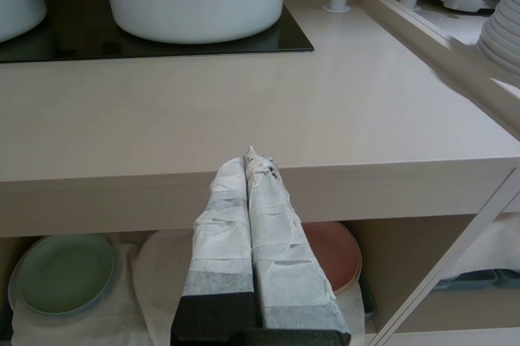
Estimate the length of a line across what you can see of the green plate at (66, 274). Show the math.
Real span ≈ 19.4 cm
Endpoints: (18, 276), (112, 273)
Span in the image = sqrt((112 - 18)^2 + (276 - 273)^2) = 94 px
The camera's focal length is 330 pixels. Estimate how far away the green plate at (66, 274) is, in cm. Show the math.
Distance from the camera = focal length * real span / span in the image = 330 * 19.4 / 94 = 68.1 cm
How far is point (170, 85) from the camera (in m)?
0.43
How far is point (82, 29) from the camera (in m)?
0.58
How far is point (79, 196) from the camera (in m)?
0.32
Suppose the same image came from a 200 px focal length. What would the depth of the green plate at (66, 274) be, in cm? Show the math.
Distance from the camera = focal length * real span / span in the image = 200 * 19.4 / 94 = 41.3 cm
